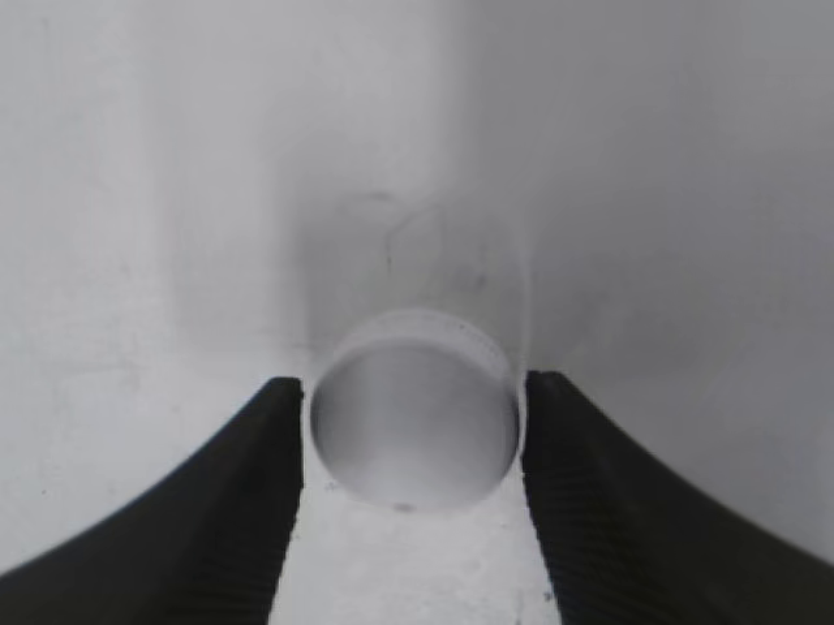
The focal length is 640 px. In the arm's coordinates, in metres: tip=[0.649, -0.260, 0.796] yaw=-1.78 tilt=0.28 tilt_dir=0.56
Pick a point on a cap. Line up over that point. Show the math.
Cap: pixel (415, 419)
Spot straight below the gripper: (413, 422)
Error right in the image ≈ 0.001 m
Error up in the image ≈ 0.004 m
Image right, in the arm's axes = (cos(yaw), sin(yaw)) = (cos(-1.78), sin(-1.78)) = (-0.208, -0.978)
Image up, in the arm's axes = (-sin(yaw), cos(yaw)) = (0.978, -0.208)
Move = error right * image right + error up * image up = 0.001 * (-0.208, -0.978) + 0.004 * (0.978, -0.208) = (0.004, -0.002) m
New position = tip + move = (0.649, -0.260) + (0.004, -0.002) = (0.653, -0.262) m
Length of the move = sqrt(0.004^2 + (-0.002)^2) = 0.004 m
Lined up already (within 0.02 m)? 0.004 < 0.02, so yes
